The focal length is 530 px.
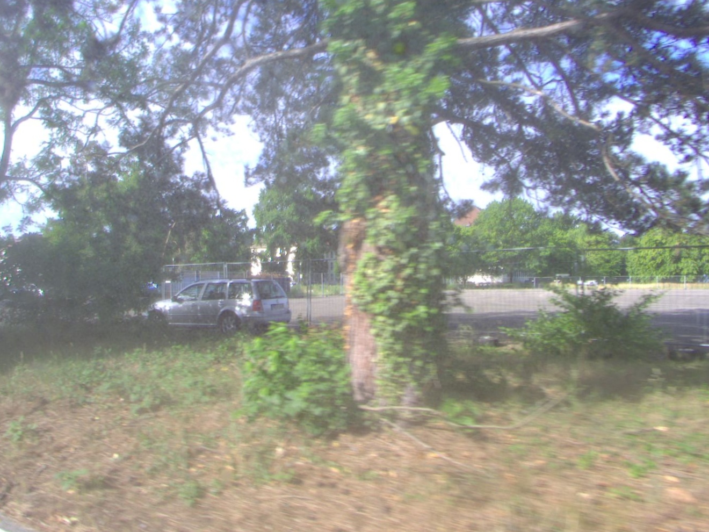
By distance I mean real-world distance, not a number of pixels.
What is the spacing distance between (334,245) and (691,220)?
746cm

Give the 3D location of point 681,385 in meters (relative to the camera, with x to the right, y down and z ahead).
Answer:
(3.48, 1.24, 5.96)

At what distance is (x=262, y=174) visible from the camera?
13.0m

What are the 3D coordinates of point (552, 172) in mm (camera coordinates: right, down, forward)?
(4946, -2250, 13887)

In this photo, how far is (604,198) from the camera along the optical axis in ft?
36.2

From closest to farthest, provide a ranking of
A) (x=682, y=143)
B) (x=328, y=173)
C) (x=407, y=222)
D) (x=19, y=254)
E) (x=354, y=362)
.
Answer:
(x=407, y=222) → (x=354, y=362) → (x=19, y=254) → (x=682, y=143) → (x=328, y=173)

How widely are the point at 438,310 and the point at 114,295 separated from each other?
8.59 meters

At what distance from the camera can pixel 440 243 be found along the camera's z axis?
3942 mm

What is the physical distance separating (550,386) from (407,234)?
301cm

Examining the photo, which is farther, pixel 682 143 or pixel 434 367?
pixel 682 143

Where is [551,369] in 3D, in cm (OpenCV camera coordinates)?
(232, 118, 646)

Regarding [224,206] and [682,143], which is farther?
[224,206]

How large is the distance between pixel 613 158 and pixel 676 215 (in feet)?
6.79

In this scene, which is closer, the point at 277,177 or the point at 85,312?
the point at 85,312

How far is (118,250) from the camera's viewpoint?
1099 cm

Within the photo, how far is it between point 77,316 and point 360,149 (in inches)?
348

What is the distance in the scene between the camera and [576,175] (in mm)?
12992

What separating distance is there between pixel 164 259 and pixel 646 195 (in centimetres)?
898

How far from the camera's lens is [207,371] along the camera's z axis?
249 inches

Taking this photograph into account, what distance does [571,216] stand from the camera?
11.9 meters

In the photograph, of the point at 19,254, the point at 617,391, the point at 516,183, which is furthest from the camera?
the point at 516,183

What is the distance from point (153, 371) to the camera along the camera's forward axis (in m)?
6.25

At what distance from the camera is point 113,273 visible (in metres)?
9.76
